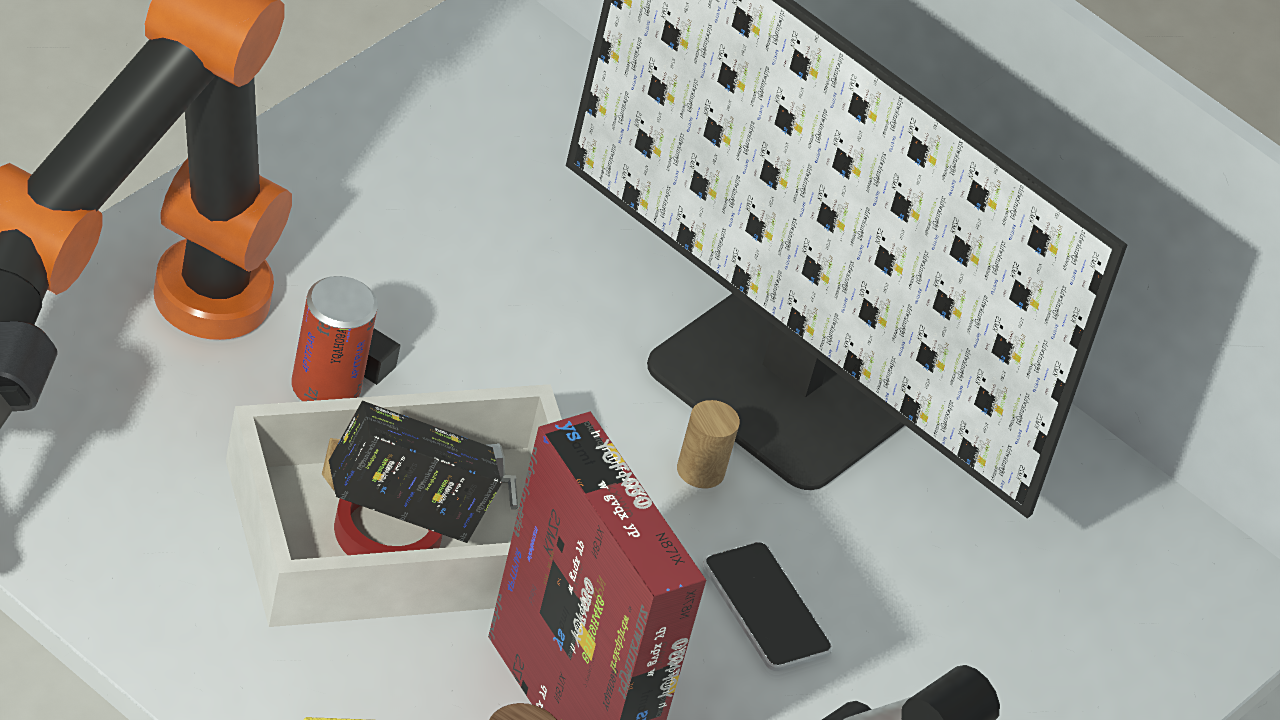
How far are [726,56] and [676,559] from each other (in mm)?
582

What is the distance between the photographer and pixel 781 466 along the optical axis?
15.415ft

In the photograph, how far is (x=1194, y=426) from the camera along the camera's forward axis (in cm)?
473.6

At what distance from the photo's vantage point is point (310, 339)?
4598mm

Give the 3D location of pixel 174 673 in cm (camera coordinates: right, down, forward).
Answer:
(-41.2, 27.8, 441.2)

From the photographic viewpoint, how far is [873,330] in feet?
15.206

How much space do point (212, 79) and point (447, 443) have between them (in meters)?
0.392

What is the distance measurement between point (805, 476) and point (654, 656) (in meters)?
0.480

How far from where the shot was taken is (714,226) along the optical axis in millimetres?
4719

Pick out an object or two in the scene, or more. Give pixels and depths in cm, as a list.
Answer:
- block (381,357): 467.4 cm
- can (334,340): 458.3 cm

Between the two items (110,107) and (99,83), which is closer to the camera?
(110,107)

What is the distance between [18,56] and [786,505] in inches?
62.66

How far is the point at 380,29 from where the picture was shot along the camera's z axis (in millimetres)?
6054

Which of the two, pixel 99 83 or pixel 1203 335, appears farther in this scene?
pixel 99 83

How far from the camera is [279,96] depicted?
5944 mm

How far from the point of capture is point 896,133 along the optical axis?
4483 mm

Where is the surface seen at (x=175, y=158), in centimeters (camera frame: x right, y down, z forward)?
(-54.5, -23.6, 584.2)

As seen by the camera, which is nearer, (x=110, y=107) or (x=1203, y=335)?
(x=110, y=107)
